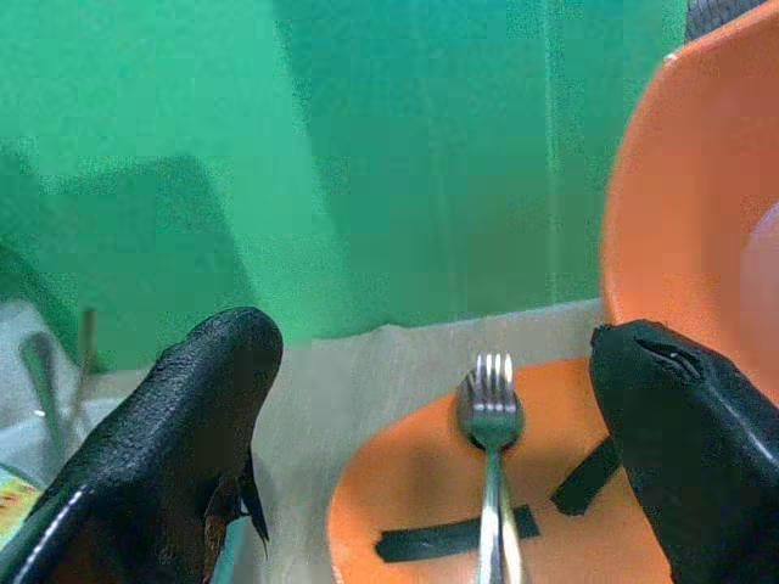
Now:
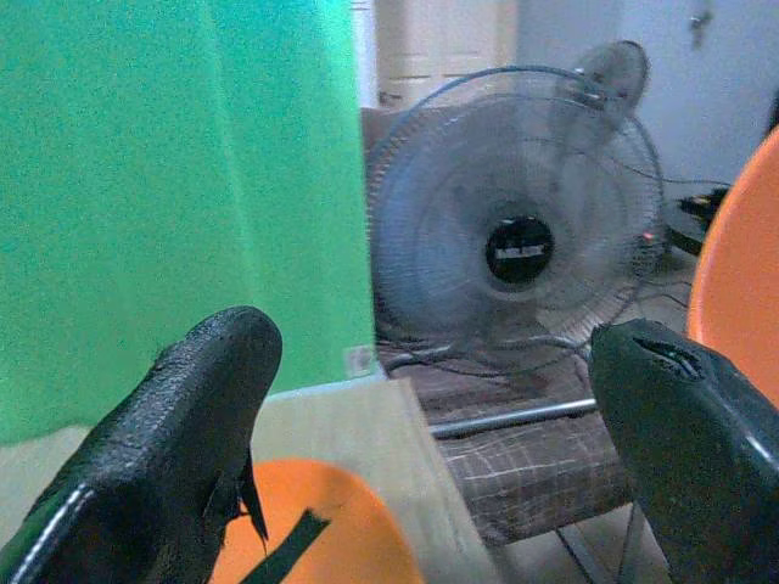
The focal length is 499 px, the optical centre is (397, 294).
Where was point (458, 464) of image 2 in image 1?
hidden
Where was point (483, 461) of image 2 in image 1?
hidden
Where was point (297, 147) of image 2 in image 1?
[573, 96]
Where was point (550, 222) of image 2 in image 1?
out of view
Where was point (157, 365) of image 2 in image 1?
on the gripper
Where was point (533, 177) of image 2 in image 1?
out of view
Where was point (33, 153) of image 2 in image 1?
[334, 126]
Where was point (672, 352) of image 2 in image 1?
on the gripper
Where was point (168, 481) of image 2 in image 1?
on the gripper
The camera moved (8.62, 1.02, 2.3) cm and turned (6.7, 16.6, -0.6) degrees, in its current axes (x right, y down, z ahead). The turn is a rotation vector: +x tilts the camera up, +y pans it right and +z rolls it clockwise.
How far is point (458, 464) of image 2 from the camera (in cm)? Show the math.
Match in image 1: hidden, so can't triangulate
Depth ≈ 68.6 cm
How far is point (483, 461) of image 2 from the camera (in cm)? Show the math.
Match in image 1: hidden, so can't triangulate
Depth ≈ 68.4 cm
